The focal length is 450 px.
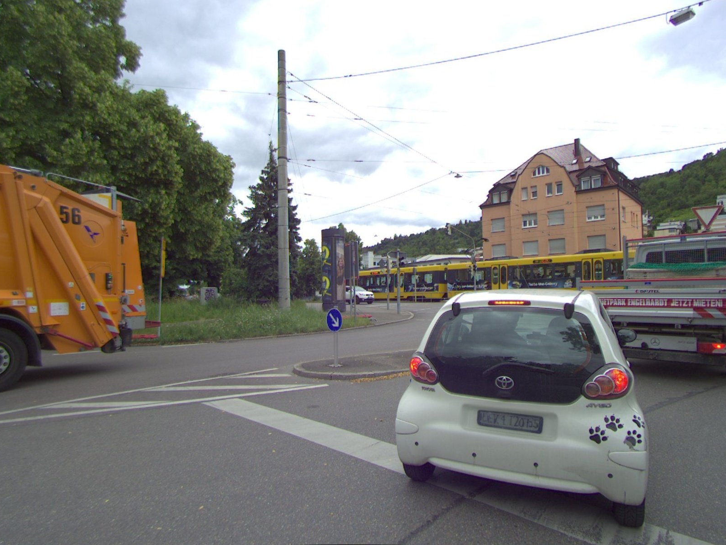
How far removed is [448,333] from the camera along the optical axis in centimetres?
390

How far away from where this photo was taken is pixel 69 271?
7.71 meters

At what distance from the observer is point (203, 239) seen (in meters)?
19.3

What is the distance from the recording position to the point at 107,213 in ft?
27.5

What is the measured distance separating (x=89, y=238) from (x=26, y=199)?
3.59 ft

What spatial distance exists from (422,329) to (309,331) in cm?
1338

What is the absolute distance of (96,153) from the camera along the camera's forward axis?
1471 centimetres

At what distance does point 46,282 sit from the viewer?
23.7 feet

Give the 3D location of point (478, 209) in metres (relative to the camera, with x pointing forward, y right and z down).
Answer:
(58.11, 14.96, -7.77)

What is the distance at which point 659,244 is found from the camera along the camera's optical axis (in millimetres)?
9225

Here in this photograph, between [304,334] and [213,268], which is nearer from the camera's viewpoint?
[304,334]

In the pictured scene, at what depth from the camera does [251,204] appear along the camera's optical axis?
32.1 meters

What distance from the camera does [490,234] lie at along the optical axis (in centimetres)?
5725

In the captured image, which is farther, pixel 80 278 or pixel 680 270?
pixel 680 270

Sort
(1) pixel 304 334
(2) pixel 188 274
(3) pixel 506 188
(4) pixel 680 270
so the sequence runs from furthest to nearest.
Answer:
(3) pixel 506 188 → (2) pixel 188 274 → (1) pixel 304 334 → (4) pixel 680 270

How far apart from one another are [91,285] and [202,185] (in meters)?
11.2

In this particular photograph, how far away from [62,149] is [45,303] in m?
8.49

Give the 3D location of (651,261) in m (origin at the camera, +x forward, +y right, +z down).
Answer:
(8.92, 5.68, -0.20)

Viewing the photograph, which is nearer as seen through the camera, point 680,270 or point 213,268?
point 680,270

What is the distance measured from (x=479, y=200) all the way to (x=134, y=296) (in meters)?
54.2

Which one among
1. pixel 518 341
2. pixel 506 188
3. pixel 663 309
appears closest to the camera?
pixel 518 341

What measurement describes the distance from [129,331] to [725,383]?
988cm

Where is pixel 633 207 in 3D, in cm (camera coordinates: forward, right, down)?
(5708, 3409, -781)
